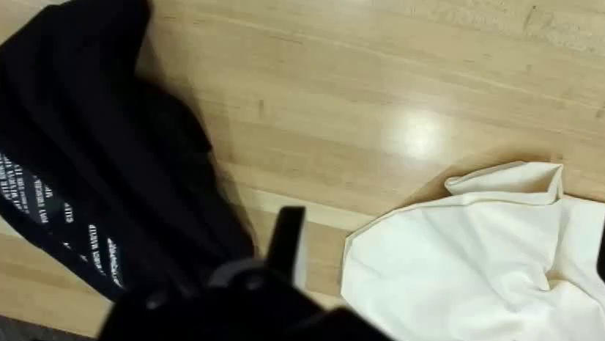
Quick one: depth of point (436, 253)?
20.8 inches.
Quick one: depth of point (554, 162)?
17.7 inches.
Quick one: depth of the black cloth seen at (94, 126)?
19.0 inches.
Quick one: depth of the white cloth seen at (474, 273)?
20.6 inches.
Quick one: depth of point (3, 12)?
19.7 inches.
